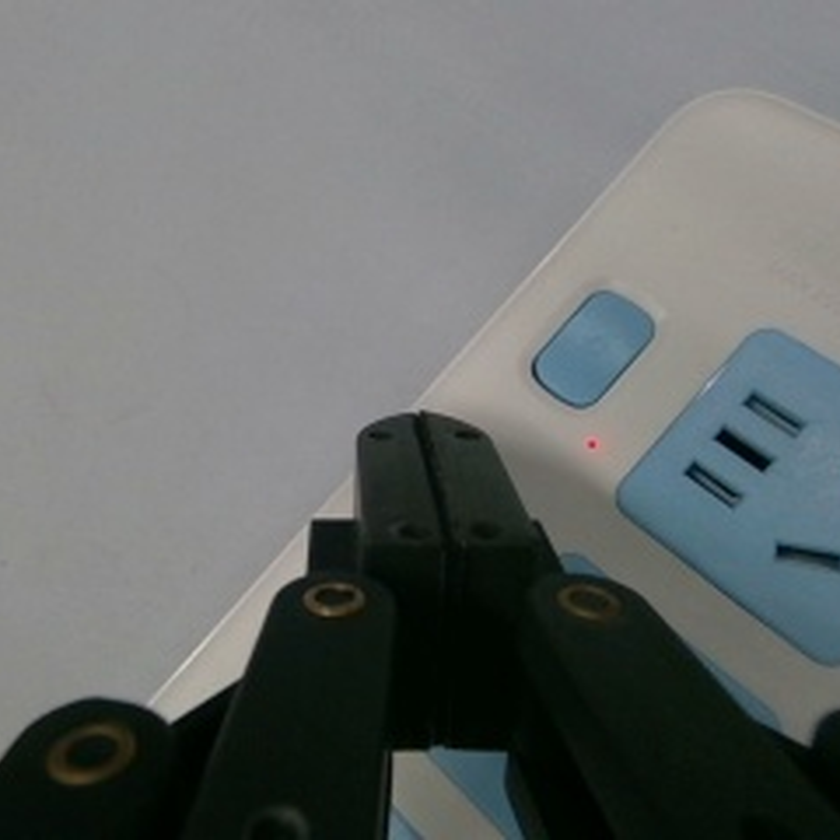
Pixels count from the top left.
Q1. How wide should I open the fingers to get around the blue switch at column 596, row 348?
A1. 0.011 metres.

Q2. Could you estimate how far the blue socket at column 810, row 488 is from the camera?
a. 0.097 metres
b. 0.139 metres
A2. a

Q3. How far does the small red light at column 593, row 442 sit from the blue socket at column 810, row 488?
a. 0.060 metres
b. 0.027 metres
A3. b

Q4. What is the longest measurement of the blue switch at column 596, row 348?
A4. 0.018 metres.

